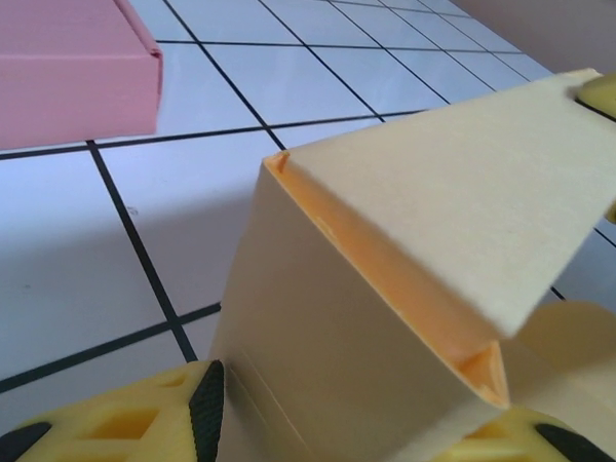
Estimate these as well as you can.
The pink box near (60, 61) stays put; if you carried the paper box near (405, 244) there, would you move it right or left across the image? left
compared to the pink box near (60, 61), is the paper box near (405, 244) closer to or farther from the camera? closer
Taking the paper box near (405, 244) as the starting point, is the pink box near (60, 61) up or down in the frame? up
